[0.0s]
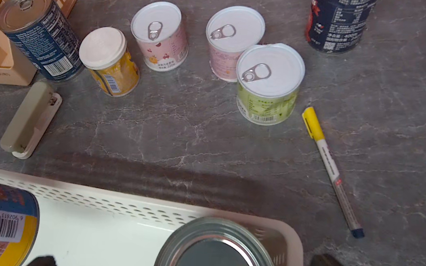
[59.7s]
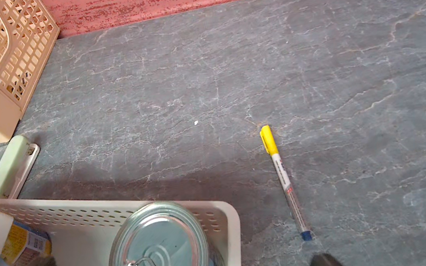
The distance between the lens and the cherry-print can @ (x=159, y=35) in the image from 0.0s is 36.7 centimetres.
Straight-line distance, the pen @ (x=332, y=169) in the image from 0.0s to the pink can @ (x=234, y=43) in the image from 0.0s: 17.8 centimetres.
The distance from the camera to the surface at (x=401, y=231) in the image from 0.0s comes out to 29.8 centimetres.
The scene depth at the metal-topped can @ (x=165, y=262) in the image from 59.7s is 22.4 centimetres.
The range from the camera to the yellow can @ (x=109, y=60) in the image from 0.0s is 33.9 centimetres.
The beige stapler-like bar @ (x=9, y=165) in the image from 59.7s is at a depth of 39.1 centimetres.
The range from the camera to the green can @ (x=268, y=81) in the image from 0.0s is 31.7 centimetres.
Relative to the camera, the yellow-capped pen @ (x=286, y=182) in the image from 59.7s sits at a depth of 34.7 centimetres.
